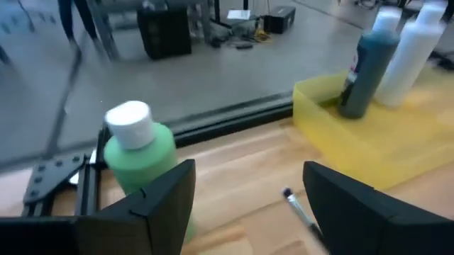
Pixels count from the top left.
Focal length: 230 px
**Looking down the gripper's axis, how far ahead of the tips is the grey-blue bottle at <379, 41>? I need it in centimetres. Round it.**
24 cm.

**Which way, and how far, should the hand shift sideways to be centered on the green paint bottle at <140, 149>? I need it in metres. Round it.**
Left 0.07 m.

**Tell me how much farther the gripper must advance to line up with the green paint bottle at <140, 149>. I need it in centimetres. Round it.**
4 cm.

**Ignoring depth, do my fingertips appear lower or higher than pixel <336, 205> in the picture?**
Higher.

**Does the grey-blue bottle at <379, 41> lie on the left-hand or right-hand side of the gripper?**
Right.

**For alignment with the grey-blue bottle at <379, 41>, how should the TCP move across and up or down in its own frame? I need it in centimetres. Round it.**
Right 19 cm and up 6 cm.

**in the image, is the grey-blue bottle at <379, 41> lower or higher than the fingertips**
Higher.

